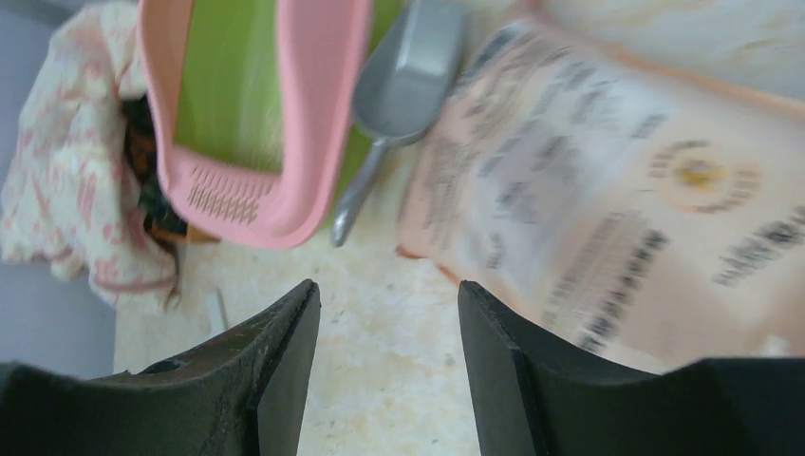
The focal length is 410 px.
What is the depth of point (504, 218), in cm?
27.0
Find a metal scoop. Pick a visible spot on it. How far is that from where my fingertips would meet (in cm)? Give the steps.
Where the fingertips would meet: at (391, 287), depth ≈ 14.9 cm
Metal scoop: at (406, 78), depth ≈ 38.9 cm
Forward = object depth - fingertip depth = 38.9 - 14.9 = 24.0 cm
Right of the fingertips ≈ 0.8 cm
Down from the fingertips ≈ -16.5 cm
Straight-line distance = sqrt(forward^2 + right^2 + down^2) = sqrt(24.0^2 + 0.8^2 + (-16.5)^2) = 29.1 cm
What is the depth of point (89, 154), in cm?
50.9
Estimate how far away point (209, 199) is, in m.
0.448
